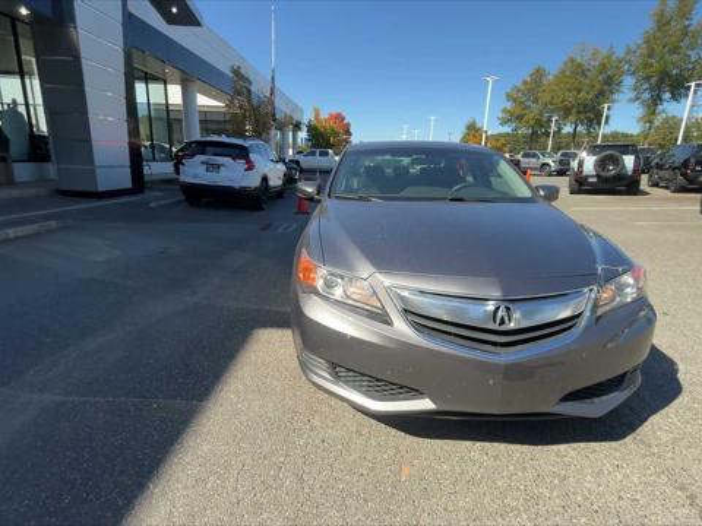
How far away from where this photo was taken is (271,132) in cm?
2751

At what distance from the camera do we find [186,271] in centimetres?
504

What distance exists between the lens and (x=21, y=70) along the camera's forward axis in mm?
11838

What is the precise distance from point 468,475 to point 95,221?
27.1 ft

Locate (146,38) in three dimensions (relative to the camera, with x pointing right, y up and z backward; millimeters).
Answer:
(-7438, 8204, -15335)

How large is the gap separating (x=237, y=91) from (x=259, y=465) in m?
26.3

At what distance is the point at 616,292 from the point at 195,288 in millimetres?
3806

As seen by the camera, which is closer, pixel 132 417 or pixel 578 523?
pixel 578 523

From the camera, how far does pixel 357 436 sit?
7.02 ft

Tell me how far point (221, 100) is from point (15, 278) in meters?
24.5

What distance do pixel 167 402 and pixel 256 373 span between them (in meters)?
0.55

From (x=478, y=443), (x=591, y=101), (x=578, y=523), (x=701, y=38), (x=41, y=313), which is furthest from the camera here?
(x=591, y=101)

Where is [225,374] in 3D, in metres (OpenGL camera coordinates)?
(-0.81, -0.73, -2.71)

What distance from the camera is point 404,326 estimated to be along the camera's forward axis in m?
1.79

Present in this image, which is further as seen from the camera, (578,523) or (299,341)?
(299,341)

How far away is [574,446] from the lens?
6.67 feet

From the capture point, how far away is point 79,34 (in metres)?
9.65

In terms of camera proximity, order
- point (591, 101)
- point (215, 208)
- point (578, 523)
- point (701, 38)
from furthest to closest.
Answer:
point (591, 101), point (701, 38), point (215, 208), point (578, 523)

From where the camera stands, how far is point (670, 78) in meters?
32.5

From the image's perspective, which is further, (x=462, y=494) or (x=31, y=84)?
(x=31, y=84)

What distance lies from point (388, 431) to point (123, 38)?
1305 cm

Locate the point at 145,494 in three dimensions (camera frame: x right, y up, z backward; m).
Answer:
(-0.86, -0.98, -1.77)

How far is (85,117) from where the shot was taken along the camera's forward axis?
9.99 metres
